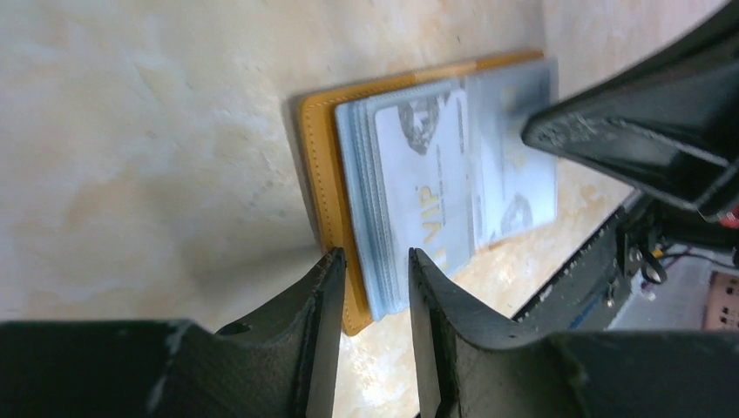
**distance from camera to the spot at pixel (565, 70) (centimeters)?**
That's 24.5 centimeters.

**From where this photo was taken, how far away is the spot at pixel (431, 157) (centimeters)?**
Maybe 16.3 centimeters.

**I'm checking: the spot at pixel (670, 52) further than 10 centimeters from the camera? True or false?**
True.

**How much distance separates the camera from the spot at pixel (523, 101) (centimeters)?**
Somewhere near 19.8 centimeters.

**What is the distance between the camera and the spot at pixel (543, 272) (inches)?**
Around 11.0 inches.

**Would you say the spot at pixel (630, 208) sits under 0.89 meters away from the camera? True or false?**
True.

